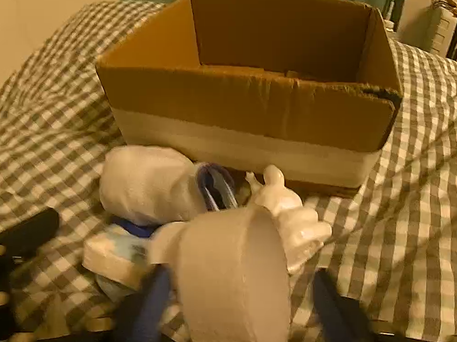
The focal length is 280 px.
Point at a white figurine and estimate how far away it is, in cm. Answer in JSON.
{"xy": [304, 234], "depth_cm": 17.8}
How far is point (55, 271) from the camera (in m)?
0.164
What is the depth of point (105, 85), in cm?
18.8
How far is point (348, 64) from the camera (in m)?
0.303
